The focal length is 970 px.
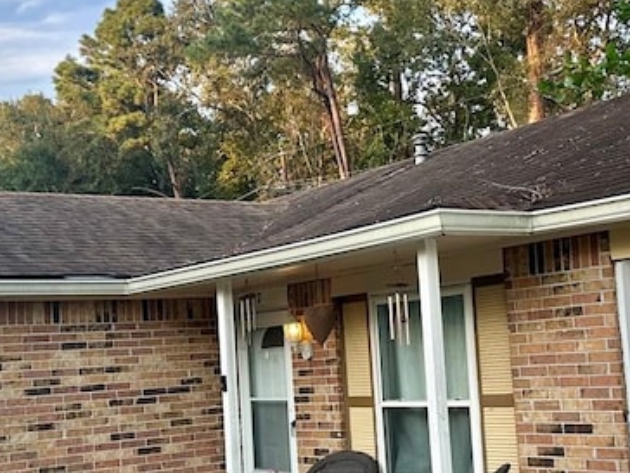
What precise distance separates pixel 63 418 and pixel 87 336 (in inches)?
31.4

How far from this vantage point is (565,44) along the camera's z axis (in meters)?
22.1

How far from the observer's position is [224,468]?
32.5 ft

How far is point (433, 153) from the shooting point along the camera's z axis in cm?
1087

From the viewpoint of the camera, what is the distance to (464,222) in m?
5.89

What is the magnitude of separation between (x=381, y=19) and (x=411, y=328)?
19.5m

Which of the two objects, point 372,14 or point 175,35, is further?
point 175,35

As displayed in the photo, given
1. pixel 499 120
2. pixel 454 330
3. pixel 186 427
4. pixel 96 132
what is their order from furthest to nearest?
pixel 96 132 > pixel 499 120 > pixel 186 427 > pixel 454 330

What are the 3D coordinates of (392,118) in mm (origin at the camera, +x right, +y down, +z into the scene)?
(2059, -3132, 26120)

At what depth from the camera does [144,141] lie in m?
31.7

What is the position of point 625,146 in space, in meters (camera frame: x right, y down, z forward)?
(2.18, -0.63, 6.83)

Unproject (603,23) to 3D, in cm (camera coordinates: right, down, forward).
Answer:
(635, -468, 2162)

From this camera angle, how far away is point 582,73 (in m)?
4.59

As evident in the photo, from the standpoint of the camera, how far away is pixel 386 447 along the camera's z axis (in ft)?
26.8

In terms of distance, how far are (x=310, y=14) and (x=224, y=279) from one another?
18.9 m

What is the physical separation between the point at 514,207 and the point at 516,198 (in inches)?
10.8

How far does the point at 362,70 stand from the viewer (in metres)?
26.6

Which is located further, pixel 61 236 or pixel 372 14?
pixel 372 14

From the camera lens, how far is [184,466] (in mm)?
9666

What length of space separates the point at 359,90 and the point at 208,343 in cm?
1776

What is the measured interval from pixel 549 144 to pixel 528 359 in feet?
7.00

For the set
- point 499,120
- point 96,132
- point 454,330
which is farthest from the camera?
point 96,132

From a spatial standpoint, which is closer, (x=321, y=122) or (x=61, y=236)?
(x=61, y=236)
